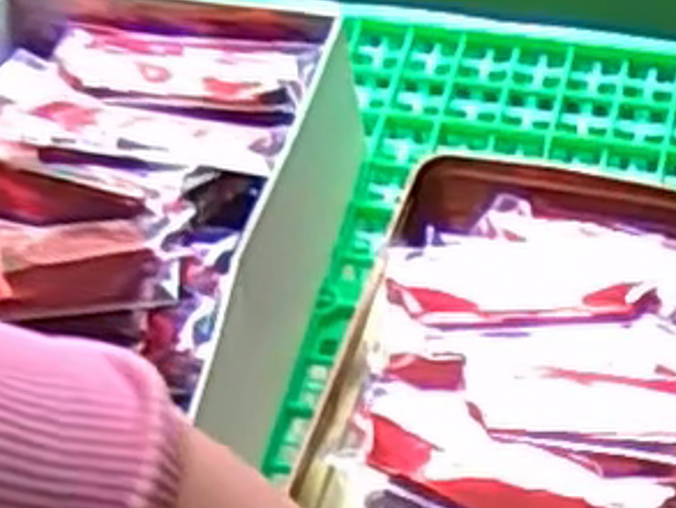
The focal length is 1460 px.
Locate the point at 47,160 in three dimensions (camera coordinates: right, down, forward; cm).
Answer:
(-14.9, -4.7, 77.8)

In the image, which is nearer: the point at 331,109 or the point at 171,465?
the point at 171,465

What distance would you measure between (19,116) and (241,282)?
0.546ft

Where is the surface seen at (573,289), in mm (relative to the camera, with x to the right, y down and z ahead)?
(126, 19, 774)

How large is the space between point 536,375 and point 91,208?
23.9cm

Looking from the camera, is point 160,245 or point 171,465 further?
point 160,245

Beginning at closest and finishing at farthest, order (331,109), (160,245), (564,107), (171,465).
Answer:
(171,465)
(160,245)
(331,109)
(564,107)

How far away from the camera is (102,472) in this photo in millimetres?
377

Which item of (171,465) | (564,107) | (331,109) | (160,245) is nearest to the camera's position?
(171,465)

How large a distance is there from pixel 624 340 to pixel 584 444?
81mm

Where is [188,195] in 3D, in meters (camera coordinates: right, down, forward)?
(-0.076, -0.030, 0.763)

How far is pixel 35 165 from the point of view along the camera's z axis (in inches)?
30.76

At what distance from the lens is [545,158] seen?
83.7cm

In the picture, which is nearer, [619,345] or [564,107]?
[619,345]

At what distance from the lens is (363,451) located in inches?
28.65

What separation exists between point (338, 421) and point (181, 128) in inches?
6.79

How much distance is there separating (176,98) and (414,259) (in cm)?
15.5

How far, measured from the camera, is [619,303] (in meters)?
0.750

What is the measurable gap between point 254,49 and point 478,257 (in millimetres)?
167

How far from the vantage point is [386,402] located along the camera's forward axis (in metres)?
0.723

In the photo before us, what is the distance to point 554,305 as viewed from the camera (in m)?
0.769

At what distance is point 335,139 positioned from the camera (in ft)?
2.606

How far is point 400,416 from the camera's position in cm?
72.1
